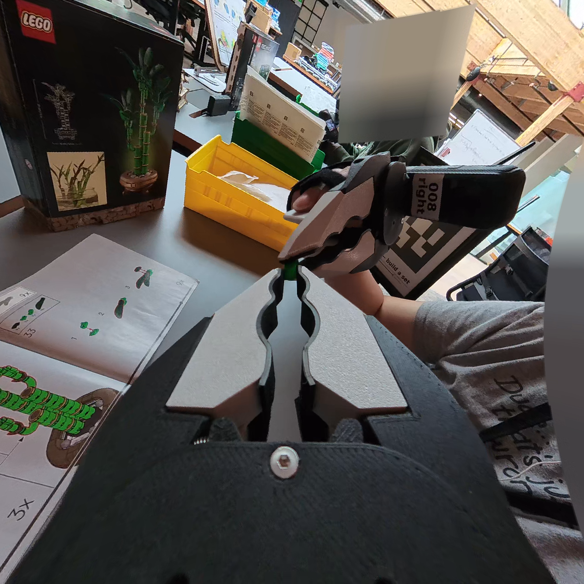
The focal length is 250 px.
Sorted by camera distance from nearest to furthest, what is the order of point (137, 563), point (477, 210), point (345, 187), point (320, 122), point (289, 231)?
1. point (137, 563)
2. point (345, 187)
3. point (477, 210)
4. point (289, 231)
5. point (320, 122)

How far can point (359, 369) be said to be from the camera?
7.4 cm

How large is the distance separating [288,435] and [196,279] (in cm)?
28.9

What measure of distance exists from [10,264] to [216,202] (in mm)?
324

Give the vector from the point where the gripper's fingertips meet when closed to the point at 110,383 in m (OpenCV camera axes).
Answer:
(-0.205, 0.118, 0.124)

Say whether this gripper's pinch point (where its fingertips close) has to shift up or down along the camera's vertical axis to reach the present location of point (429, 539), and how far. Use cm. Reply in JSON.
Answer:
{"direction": "down", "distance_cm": 5.5}

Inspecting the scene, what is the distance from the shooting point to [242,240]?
0.560 meters

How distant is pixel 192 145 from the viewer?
0.719 m

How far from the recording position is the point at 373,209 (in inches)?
8.27

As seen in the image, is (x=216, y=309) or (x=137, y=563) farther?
(x=216, y=309)

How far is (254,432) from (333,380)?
299 millimetres

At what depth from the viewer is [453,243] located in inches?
21.51

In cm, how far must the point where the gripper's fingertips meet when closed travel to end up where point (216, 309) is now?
29.1

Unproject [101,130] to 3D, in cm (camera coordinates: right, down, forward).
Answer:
(-24.9, -21.1, 32.0)

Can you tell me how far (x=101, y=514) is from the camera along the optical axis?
0.143 feet

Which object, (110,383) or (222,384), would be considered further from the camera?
(110,383)

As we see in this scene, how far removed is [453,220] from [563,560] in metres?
0.298

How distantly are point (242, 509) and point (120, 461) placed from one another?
0.031 m

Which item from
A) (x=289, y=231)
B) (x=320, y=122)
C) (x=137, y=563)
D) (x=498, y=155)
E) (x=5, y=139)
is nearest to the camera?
(x=137, y=563)

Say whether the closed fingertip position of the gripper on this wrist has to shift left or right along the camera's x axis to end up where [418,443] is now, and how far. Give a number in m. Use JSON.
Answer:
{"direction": "right", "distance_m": 0.030}

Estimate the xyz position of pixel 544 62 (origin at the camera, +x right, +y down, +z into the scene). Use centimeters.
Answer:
(434.4, -393.6, 420.8)

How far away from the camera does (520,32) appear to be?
4.063m

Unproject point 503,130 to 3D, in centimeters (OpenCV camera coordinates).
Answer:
(249.3, -189.8, 288.7)

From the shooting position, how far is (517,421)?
273 mm

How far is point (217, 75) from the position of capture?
4.032 feet

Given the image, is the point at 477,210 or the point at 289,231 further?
the point at 289,231

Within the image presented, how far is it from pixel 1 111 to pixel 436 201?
1.542ft
